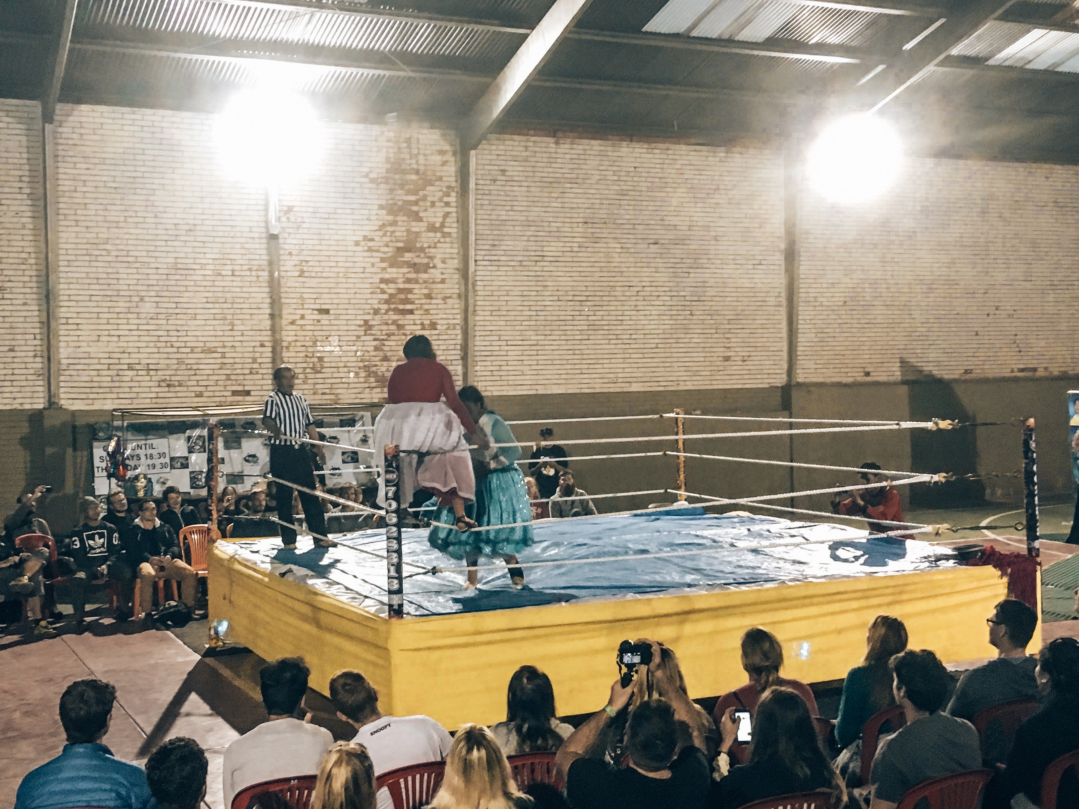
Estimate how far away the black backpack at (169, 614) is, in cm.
800.0
